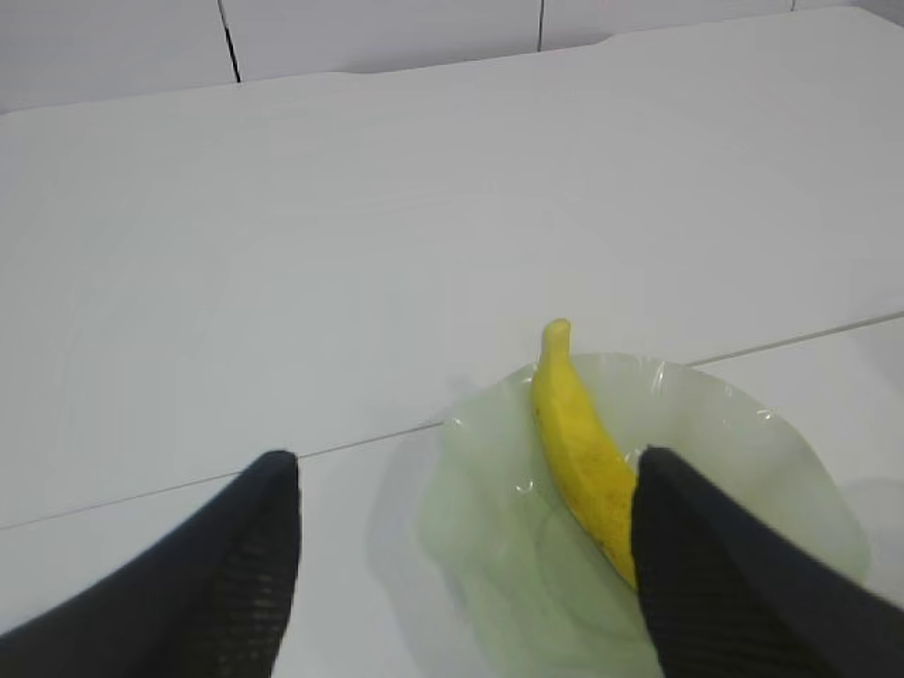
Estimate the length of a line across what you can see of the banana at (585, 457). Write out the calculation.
Physical size: about 4.0 cm
Opposite edges: (553, 472), (616, 444)
Size in the image = sqrt((616 - 553)^2 + (472 - 444)^2) = 69 px
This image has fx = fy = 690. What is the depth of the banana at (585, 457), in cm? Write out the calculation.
Distance = focal length * physical size / size in the image = 690 * 4.0 / 69 = 40.0 cm
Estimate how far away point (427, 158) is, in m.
0.739
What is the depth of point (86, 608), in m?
0.073
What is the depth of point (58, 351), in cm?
52.9
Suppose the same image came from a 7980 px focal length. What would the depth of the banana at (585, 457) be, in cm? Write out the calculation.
Distance = focal length * physical size / size in the image = 7980 * 4.0 / 69 = 462.6 cm
